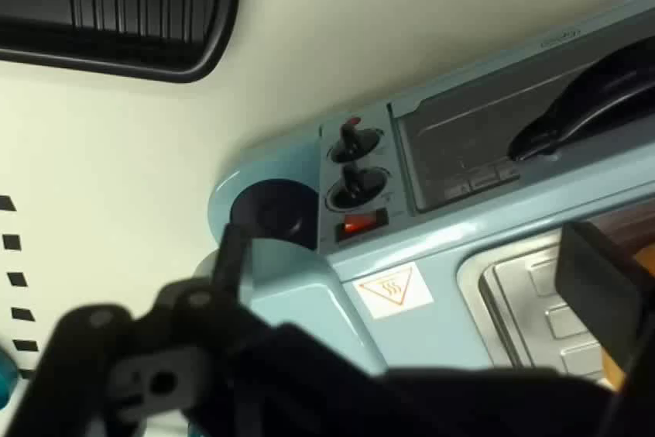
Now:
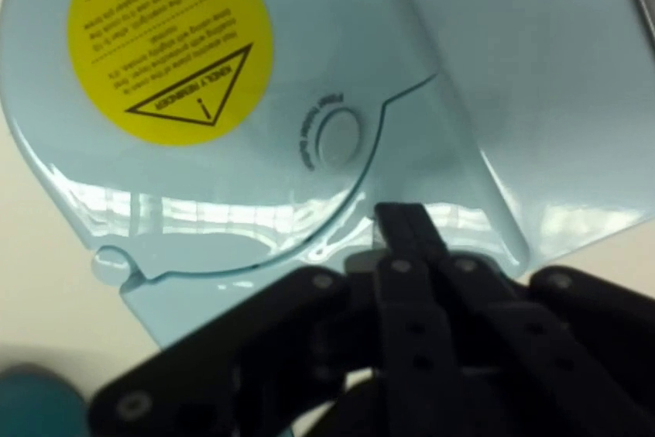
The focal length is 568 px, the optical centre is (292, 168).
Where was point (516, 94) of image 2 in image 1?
hidden
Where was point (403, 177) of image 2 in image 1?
hidden
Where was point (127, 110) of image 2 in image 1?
hidden
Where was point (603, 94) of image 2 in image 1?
hidden
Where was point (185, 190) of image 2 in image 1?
hidden
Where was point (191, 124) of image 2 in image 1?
hidden
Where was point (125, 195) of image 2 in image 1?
hidden
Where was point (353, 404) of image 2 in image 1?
on the gripper
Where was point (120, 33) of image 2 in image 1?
hidden
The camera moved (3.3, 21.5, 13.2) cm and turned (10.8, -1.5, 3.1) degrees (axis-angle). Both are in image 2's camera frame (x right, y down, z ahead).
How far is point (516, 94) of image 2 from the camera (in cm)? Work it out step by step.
In image 1: hidden, so can't triangulate
Depth ≈ 17.9 cm
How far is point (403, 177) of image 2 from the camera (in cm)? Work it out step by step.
In image 1: hidden, so can't triangulate
Depth ≈ 18.9 cm
